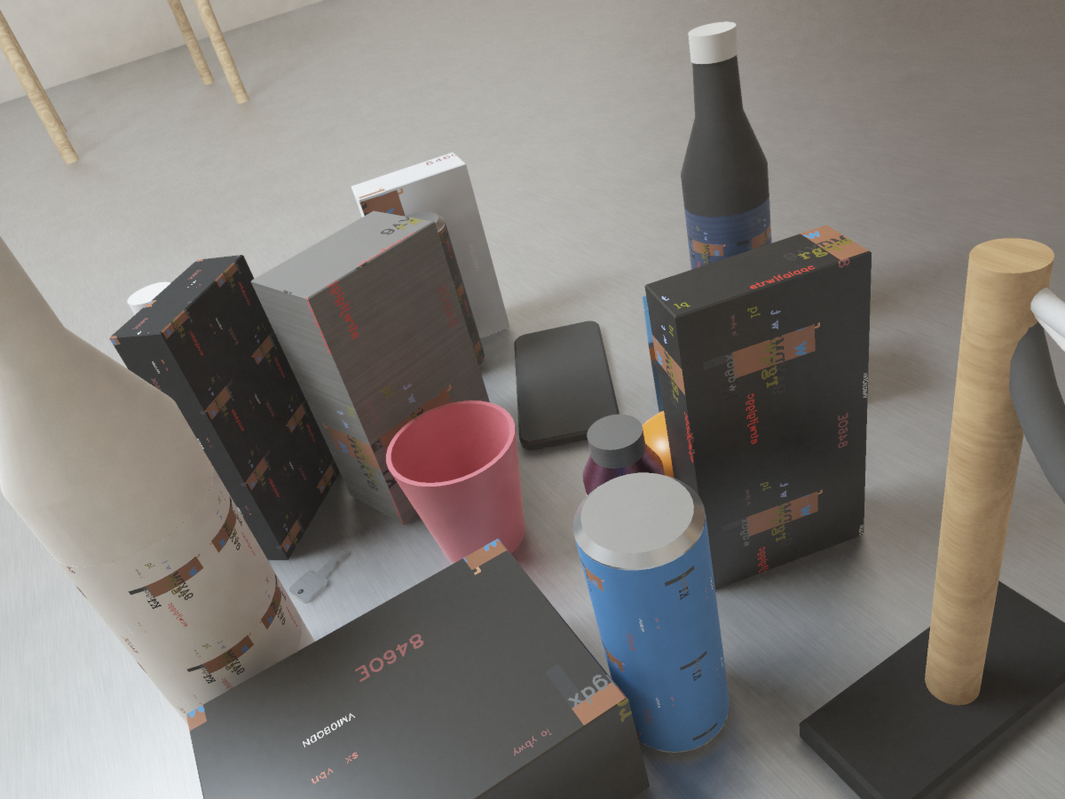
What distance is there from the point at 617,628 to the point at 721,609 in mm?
128

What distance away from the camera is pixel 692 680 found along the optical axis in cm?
34.5

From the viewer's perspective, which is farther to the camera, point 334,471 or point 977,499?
point 334,471

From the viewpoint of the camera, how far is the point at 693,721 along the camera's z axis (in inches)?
14.20

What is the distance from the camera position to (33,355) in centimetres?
31.1

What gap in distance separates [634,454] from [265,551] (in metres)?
0.271

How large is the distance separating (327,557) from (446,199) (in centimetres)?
29.9

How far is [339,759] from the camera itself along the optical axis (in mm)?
334

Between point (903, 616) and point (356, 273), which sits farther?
point (356, 273)

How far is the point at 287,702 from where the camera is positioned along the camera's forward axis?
363 millimetres

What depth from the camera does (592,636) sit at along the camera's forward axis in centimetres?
44.1

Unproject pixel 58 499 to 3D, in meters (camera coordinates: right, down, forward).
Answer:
(-0.188, 0.040, 0.320)

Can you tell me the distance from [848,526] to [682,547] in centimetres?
18.8

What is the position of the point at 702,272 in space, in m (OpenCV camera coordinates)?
(0.078, -0.058, 0.372)

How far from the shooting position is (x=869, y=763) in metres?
0.340

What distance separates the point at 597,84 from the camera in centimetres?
131.2

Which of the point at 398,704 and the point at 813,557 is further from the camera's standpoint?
the point at 813,557
